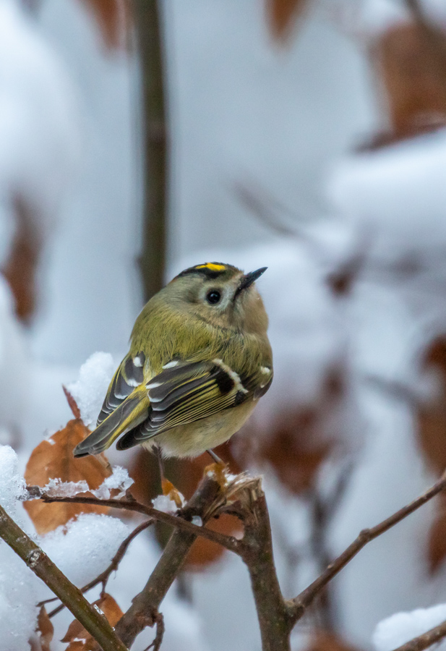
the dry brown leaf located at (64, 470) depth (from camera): 295 mm.
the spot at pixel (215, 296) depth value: 411 mm.
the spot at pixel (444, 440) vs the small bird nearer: The small bird.
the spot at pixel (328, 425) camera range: 499 mm.
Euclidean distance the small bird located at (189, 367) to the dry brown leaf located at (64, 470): 83 mm.
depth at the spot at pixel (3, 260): 472 mm.
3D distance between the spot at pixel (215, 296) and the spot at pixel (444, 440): 137 mm.
